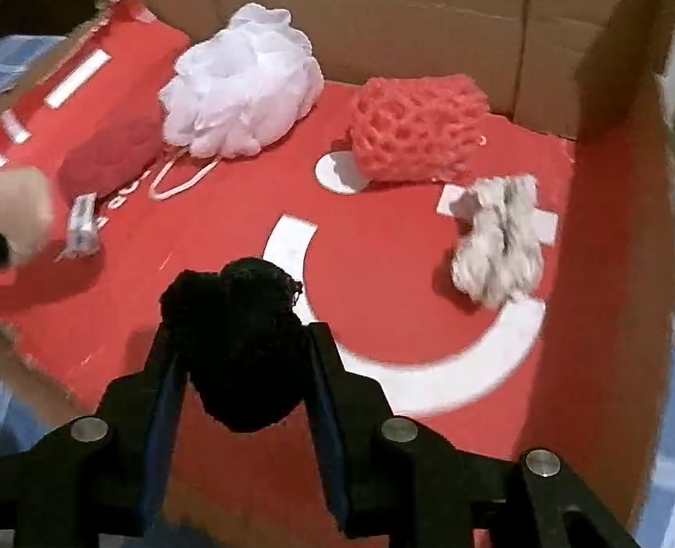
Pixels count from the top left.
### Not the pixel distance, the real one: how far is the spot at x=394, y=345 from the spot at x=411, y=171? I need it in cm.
8.7 cm.

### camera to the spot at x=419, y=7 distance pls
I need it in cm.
24.1 cm.

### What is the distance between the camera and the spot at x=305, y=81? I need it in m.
0.246 m.

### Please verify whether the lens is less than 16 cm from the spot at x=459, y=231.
No.

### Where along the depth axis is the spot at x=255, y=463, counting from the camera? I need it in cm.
17.8 cm.

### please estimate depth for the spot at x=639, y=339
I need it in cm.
14.3 cm.

